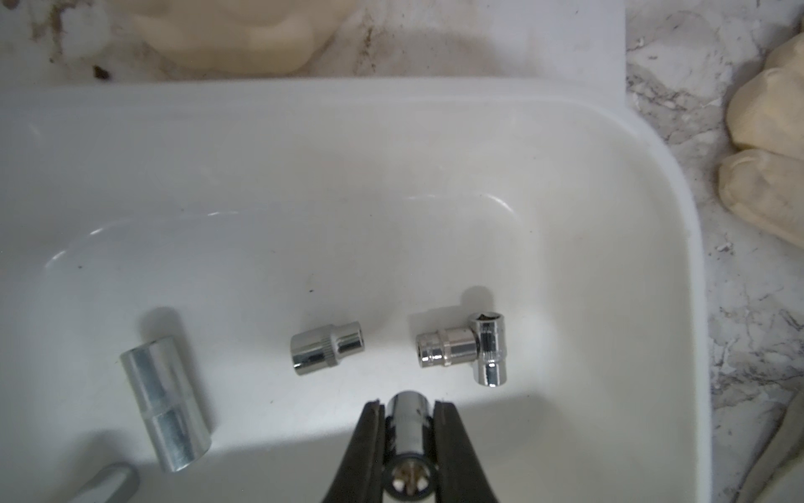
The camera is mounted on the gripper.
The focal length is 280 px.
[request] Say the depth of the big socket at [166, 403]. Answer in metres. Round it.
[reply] 0.11 metres
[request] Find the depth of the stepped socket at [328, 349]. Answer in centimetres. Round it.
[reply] 12 centimetres
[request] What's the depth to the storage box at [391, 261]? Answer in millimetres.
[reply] 132 millimetres
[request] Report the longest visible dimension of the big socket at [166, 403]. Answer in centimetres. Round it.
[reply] 5 centimetres
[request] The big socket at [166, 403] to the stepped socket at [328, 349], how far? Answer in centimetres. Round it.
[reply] 6 centimetres
